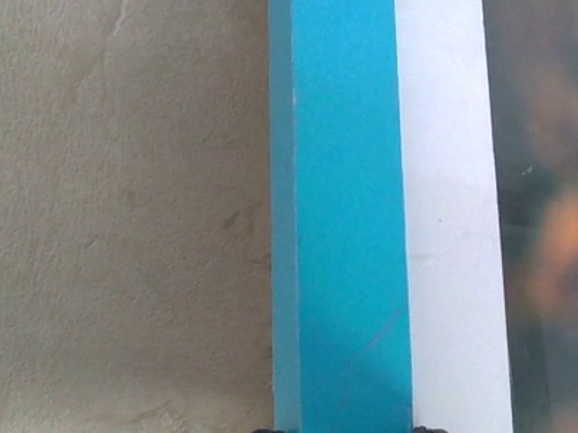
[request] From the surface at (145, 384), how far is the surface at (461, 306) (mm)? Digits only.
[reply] 80
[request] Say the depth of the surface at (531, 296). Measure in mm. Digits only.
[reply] 143
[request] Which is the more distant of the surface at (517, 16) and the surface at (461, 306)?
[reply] surface at (517, 16)
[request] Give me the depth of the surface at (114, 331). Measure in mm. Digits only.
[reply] 140
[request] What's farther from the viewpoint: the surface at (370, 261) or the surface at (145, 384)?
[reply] surface at (145, 384)
